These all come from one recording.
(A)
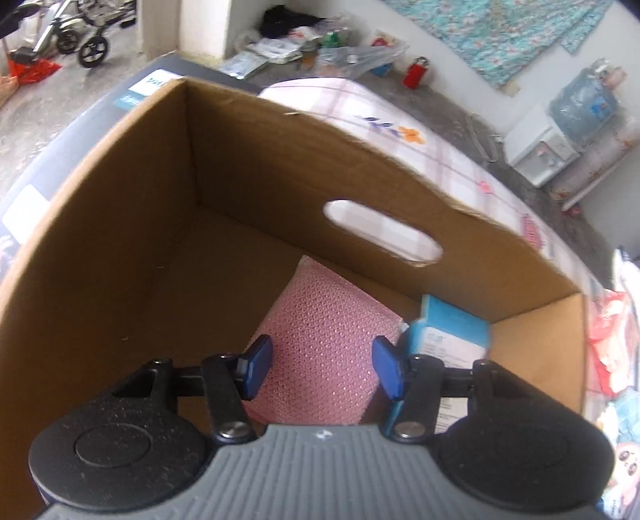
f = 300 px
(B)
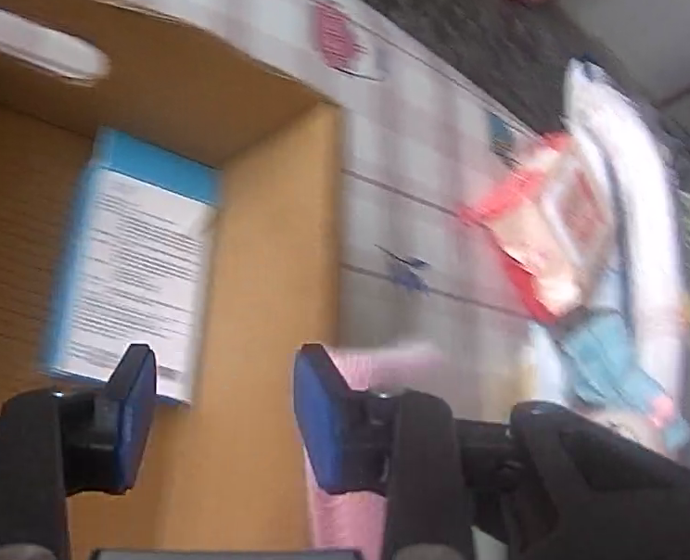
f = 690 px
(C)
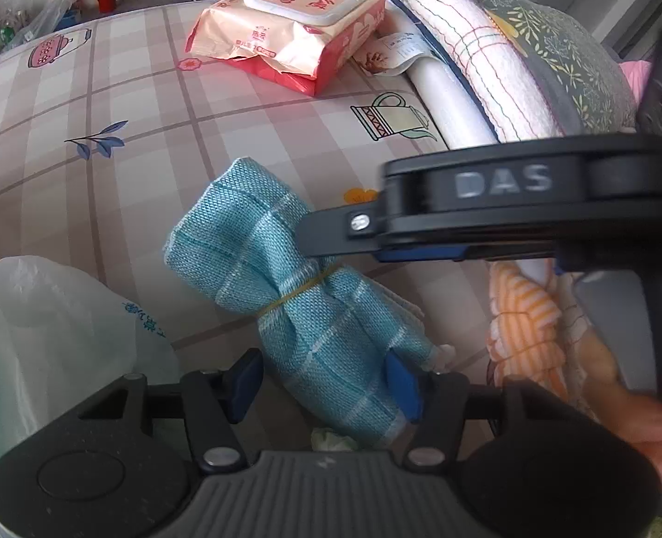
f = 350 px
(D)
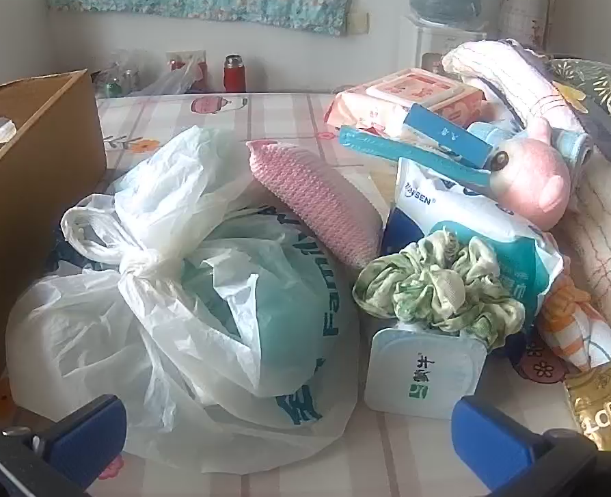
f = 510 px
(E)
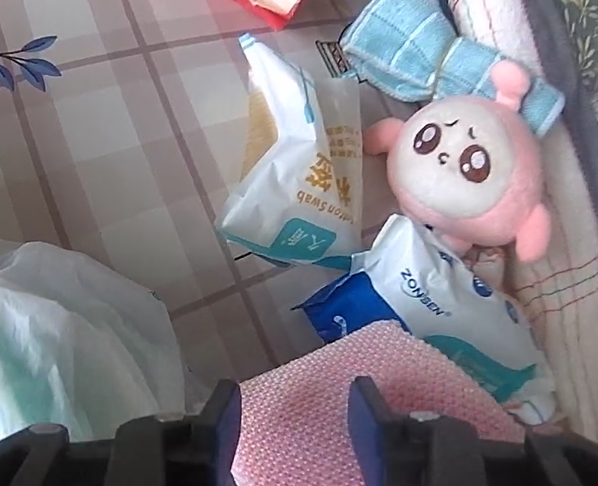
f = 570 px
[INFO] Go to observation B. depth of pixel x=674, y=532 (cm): 6.8
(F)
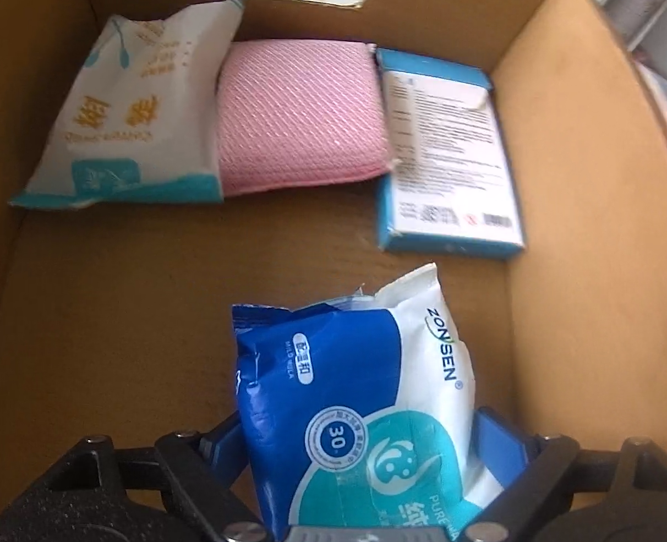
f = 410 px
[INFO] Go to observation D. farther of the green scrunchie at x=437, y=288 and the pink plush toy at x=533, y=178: pink plush toy
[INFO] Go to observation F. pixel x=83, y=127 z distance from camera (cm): 15.5
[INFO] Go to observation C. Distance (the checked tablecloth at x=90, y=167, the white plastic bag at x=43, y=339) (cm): 16.3
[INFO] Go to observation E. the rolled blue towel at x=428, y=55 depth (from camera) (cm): 35.2
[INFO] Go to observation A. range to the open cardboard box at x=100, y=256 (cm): 11.1
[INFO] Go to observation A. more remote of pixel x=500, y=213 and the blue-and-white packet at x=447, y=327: pixel x=500, y=213
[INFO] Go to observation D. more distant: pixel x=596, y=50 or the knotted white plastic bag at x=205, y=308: pixel x=596, y=50
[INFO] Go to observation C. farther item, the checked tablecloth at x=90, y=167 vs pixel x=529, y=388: checked tablecloth at x=90, y=167
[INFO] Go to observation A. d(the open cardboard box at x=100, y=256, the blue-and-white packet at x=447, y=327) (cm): 23.0
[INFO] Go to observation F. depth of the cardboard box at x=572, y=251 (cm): 15.0
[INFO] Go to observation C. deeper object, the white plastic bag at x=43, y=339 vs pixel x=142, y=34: pixel x=142, y=34
